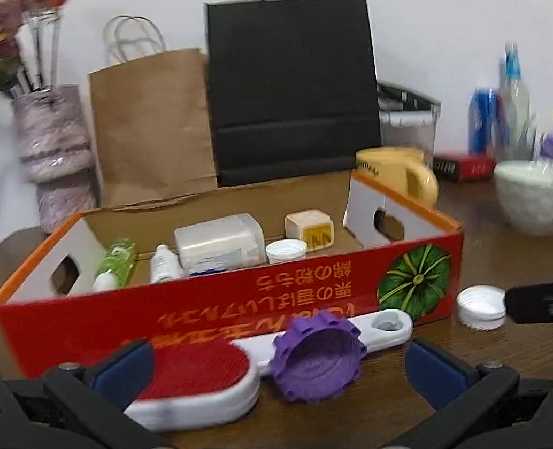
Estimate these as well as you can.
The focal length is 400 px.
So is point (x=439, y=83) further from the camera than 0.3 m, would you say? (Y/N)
Y
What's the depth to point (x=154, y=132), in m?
0.62 m
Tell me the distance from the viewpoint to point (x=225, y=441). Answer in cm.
19 cm
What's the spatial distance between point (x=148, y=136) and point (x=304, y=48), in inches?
11 in
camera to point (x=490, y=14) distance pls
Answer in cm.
67 cm
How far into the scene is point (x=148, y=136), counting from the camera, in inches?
24 in
